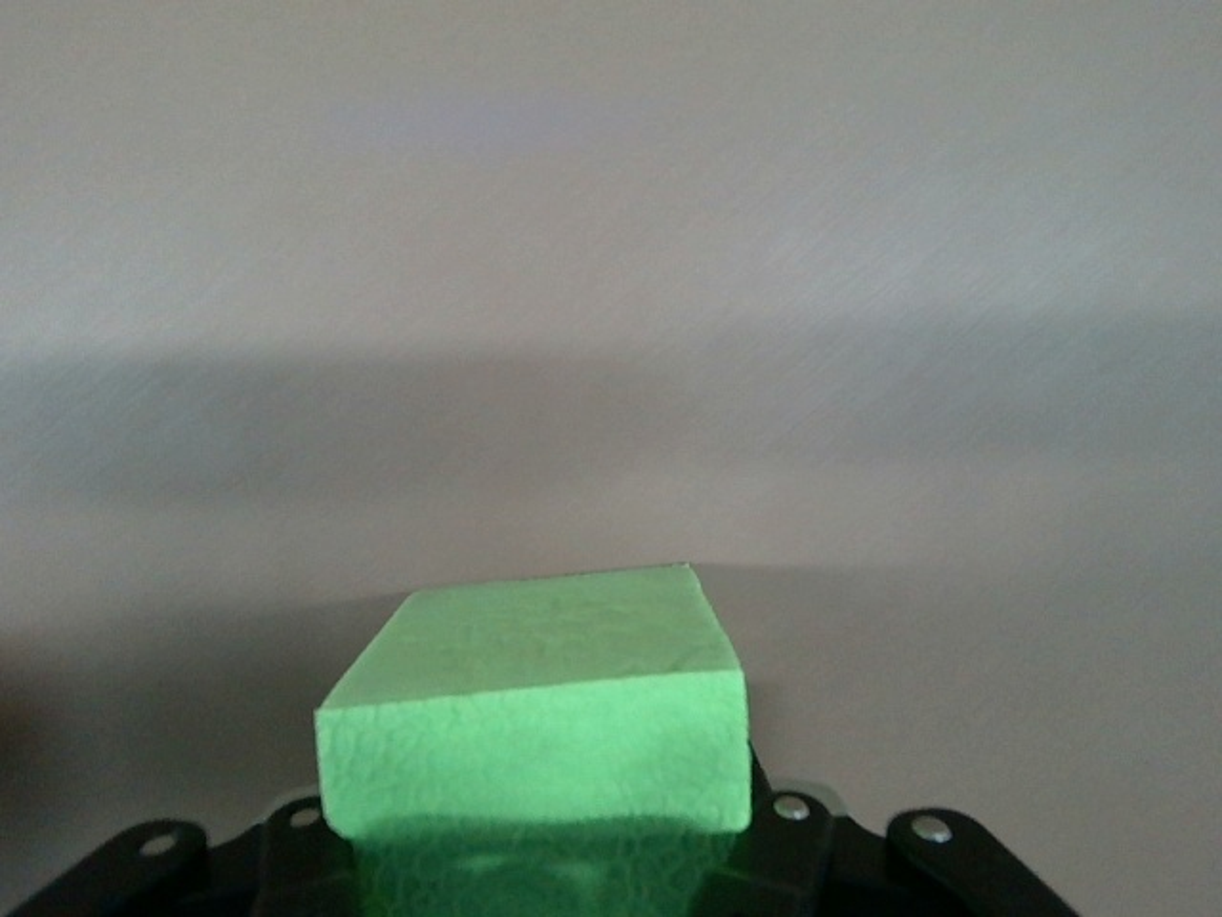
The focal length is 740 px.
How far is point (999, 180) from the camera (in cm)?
15.2
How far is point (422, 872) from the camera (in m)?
0.103
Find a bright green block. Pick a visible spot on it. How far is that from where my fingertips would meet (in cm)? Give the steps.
Where the fingertips would meet: at (567, 730), depth ≈ 16.4 cm
Bright green block: at (569, 698), depth ≈ 10.2 cm
Ahead = object depth − fingertip depth = 10.2 − 16.4 = -6.2 cm
Right of the fingertips ≈ 0.4 cm
Down from the fingertips ≈ -2.7 cm
Straight-line distance = √(ahead² + right² + down²) = √((-6.2)² + 0.4² + (-2.7)²) = 6.8 cm
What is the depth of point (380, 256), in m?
0.152
